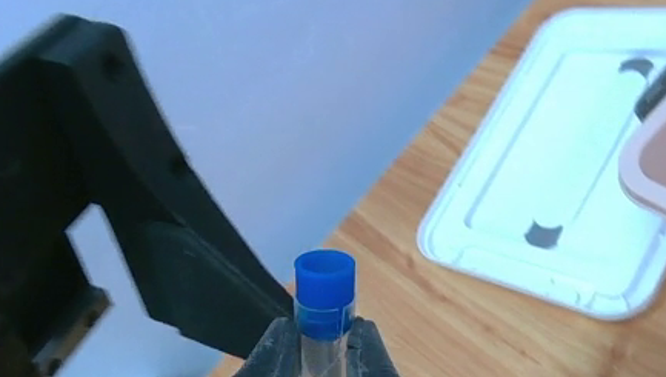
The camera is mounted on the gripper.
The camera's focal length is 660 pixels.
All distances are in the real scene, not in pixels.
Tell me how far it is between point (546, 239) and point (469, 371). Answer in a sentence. The distance of point (546, 239) from point (469, 371) is about 0.126 m.
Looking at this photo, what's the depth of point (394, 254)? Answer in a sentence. The estimated depth of point (394, 254) from the camera is 0.628 m.
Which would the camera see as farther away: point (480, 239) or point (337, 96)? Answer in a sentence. Between point (337, 96) and point (480, 239), the one that lies farther from the camera is point (337, 96).
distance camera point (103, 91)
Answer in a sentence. Measured from the camera, point (103, 91) is 0.168 m away.
